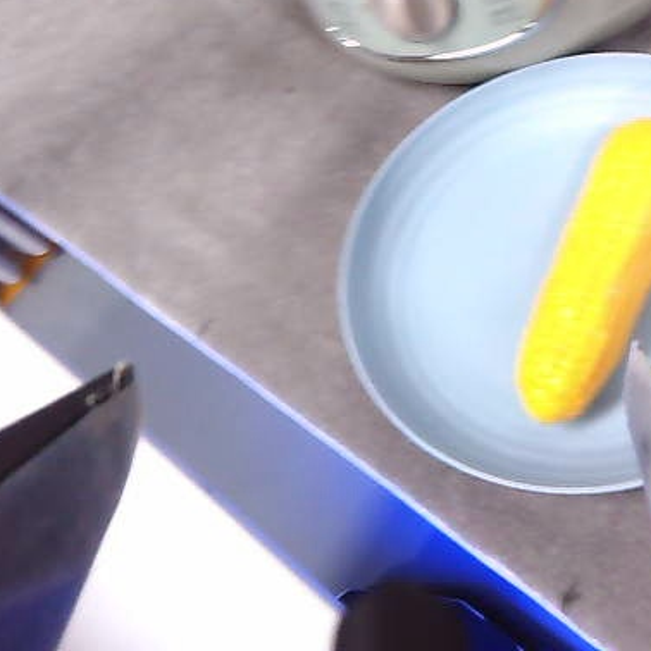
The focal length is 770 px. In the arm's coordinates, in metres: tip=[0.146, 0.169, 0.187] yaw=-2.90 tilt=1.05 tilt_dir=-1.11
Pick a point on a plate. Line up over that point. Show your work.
Plate: at (455, 224)
Spot straight below the gripper: (568, 602)
Offset right in the picture ≈ -0.028 m
Offset up in the picture ≈ 0.162 m
Picture right, in the arm's axes = (cos(yaw), sin(yaw)) = (cos(-2.90), sin(-2.90)) = (-0.971, -0.239)
Picture up, in the arm's axes = (-sin(yaw), cos(yaw)) = (0.239, -0.971)
Move = offset right · picture right + offset up · picture up = -0.028 · (-0.971, -0.239) + 0.162 · (0.239, -0.971) = (0.066, -0.151) m
Goal = tip + move = (0.146, 0.169) + (0.066, -0.151) = (0.212, 0.018) m
Distance to move = √(0.066² + (-0.151)²) = 0.165 m
Already lined up (within 0.02 m)? 0.165 ≥ 0.02, so no
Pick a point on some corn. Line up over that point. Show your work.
Corn: at (646, 176)
Spot straight below the gripper: (568, 602)
Offset right in the picture ≈ 0.057 m
Offset up in the picture ≈ 0.137 m
Picture right, in the arm's axes = (cos(yaw), sin(yaw)) = (cos(-2.90), sin(-2.90)) = (-0.971, -0.239)
Picture up, in the arm's axes = (-sin(yaw), cos(yaw)) = (0.239, -0.971)
Move = offset right · picture right + offset up · picture up = 0.057 · (-0.971, -0.239) + 0.137 · (0.239, -0.971) = (-0.023, -0.147) m
Goal = tip + move = (0.146, 0.169) + (-0.023, -0.147) = (0.123, 0.022) m
Distance to move = √((-0.023)² + (-0.147)²) = 0.149 m
Already lined up (within 0.02 m)? 0.149 ≥ 0.02, so no
